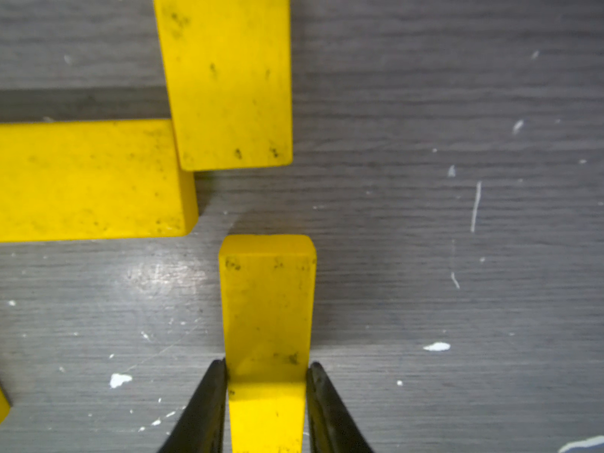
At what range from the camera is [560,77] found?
0.256 feet

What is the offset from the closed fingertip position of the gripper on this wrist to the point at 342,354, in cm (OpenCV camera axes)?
(2.4, -0.3, 1.0)

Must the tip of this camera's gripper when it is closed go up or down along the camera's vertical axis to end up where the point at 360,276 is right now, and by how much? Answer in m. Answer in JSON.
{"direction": "up", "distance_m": 0.034}

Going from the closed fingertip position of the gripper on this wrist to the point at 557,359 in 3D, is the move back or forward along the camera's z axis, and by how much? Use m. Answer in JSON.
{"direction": "forward", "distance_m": 0.021}

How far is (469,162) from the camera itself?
0.084 meters

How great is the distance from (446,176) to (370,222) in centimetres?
2.7

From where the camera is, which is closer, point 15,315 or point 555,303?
point 15,315

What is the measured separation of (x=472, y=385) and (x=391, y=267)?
70 mm

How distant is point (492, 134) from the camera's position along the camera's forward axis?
82 millimetres

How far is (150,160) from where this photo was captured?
0.197ft

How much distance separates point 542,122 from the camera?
8.2 cm

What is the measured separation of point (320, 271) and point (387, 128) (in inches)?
1.89

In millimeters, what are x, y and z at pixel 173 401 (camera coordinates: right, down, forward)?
(-57, 72, 107)

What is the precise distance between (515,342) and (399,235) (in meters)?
0.070

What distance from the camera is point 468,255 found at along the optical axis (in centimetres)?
9.5

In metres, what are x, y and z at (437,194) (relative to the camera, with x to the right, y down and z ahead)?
(0.043, -0.009, 0.086)

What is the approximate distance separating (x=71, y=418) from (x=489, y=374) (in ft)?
0.607

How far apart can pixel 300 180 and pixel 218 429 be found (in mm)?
73

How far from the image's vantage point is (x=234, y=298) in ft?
0.244

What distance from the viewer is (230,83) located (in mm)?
57

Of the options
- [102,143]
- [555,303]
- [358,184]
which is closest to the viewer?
[102,143]

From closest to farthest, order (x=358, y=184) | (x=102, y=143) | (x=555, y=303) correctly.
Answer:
(x=102, y=143), (x=358, y=184), (x=555, y=303)

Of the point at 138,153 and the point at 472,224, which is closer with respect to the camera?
the point at 138,153

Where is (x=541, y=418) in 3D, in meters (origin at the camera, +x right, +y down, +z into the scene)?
(0.110, 0.083, 0.129)

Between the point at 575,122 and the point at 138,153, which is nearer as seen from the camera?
the point at 138,153

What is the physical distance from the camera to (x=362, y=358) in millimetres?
106

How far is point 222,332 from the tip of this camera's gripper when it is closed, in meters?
0.026
